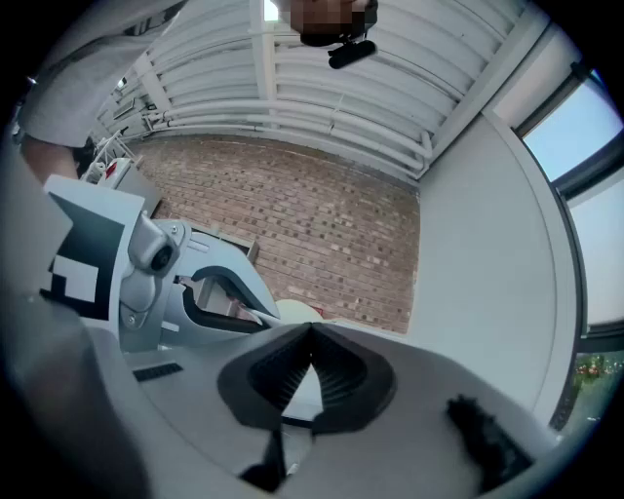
- Depth reading at the spot at pixel (256, 233) (inches)?
- 44.5 in
- What is the distance between the camera and the spot at pixel (427, 190) (inches)?
- 51.2 in
- Please report the distance between the lens and the spot at pixel (256, 147). I need it in inches.
- 55.0 in
- Depth reading at the spot at pixel (238, 213) (inches)?
- 45.7 in
- In this picture, how far from the camera is the spot at pixel (319, 254) (inches)?
- 44.3 in
- Estimate, in the real 3D scene, the distance from the spot at pixel (256, 233) to the spot at pixel (291, 295). I need it in inches.
- 21.8 in
- I'd like the distance from the camera to the spot at pixel (291, 295). I need it in inches.
- 40.5 in
- Work out how far the spot at pixel (377, 324) is from the camera's viewpoint. I need it in inches.
- 40.3 in
